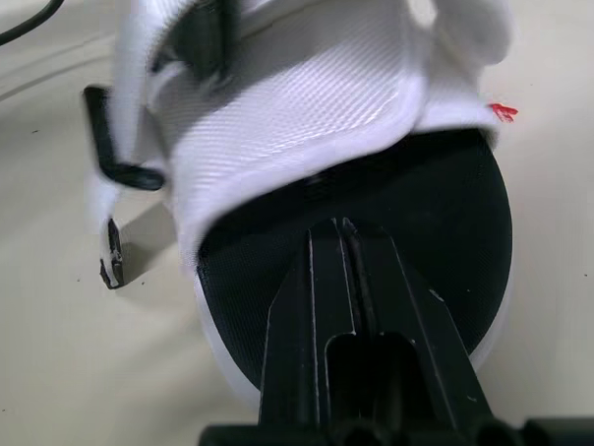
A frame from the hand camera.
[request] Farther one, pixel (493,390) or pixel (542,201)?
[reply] pixel (542,201)
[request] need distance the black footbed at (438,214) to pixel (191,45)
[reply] 7.3 cm
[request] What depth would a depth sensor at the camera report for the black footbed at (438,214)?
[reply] 10.2 cm
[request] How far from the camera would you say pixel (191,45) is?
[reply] 8.5 cm
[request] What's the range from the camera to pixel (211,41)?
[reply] 8.5 cm
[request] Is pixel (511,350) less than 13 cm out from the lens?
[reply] yes
